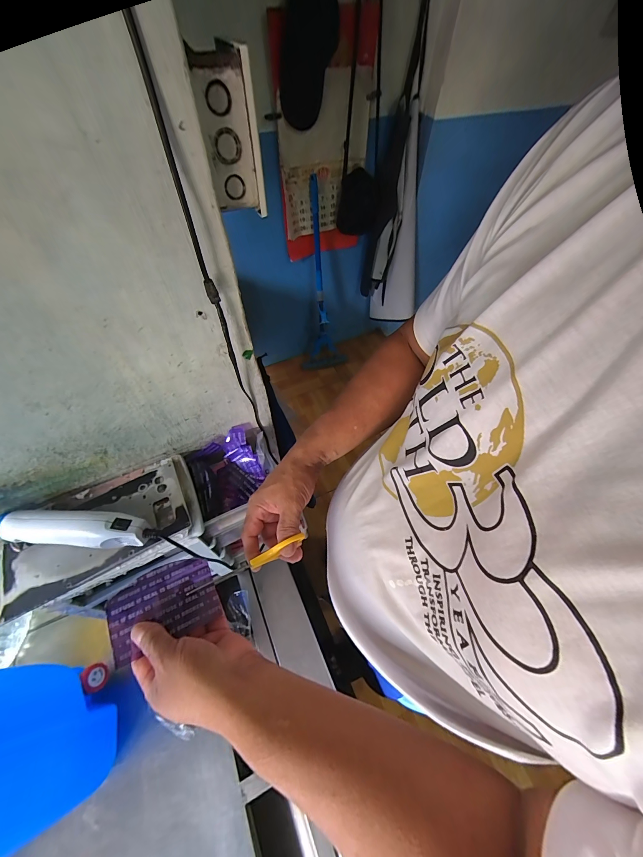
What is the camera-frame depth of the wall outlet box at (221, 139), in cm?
27.3
